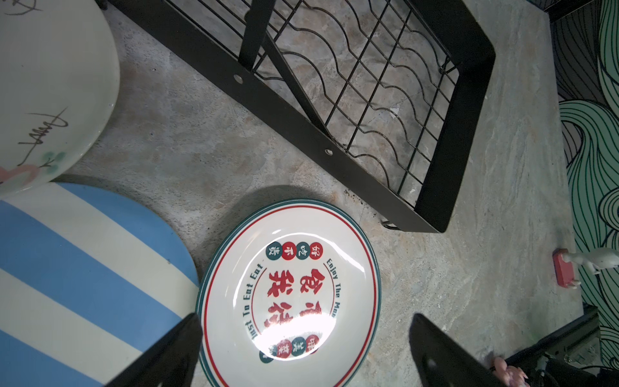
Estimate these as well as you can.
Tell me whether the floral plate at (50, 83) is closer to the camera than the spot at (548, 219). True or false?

true

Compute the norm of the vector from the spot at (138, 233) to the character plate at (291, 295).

My estimate is 0.155 m.

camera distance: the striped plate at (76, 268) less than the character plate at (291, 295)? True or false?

true

